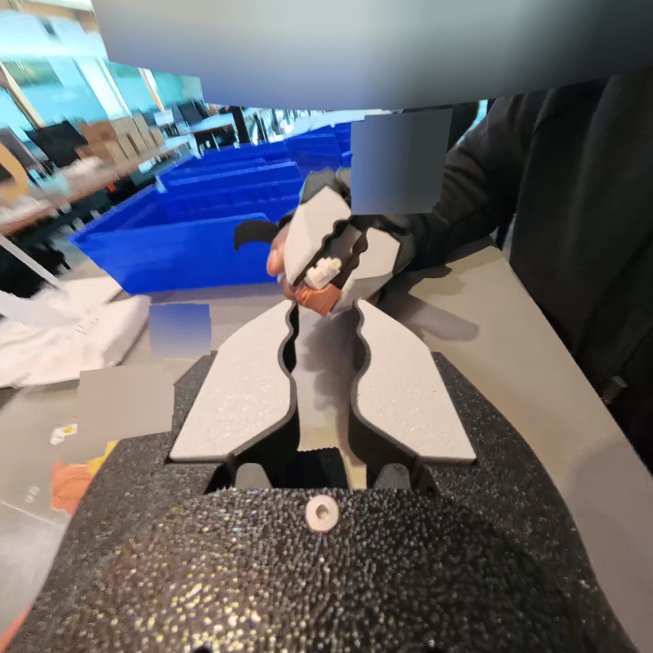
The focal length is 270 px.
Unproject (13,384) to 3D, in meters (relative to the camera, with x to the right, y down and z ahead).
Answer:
(-0.368, 0.068, 0.322)

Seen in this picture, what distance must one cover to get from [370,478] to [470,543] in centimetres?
16.3

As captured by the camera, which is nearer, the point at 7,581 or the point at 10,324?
the point at 7,581

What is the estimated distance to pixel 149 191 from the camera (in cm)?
49.3

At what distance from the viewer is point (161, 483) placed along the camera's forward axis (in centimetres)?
5.7

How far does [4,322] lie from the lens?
1.404 feet

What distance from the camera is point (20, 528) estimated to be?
18.0 cm

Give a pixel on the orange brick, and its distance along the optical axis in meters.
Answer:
(318,298), 0.136 meters

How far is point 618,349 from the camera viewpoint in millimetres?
191

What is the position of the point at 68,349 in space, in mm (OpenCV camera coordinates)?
(-302, 27, 321)

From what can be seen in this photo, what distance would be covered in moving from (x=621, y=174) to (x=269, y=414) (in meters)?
0.269

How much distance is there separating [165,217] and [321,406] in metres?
0.505

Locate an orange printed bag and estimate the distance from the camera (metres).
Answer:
(70, 484), 0.185 metres

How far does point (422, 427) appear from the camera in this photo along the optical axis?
0.225 feet

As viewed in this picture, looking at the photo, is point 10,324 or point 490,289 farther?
point 10,324

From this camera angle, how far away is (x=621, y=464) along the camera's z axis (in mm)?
175

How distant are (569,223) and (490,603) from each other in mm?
289

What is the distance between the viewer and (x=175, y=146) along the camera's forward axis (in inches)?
98.34

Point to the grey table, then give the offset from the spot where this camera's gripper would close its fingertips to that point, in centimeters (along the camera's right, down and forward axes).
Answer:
(495, 335), offset (16.3, 2.0, 12.0)

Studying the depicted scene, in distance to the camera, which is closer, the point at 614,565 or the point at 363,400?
the point at 363,400
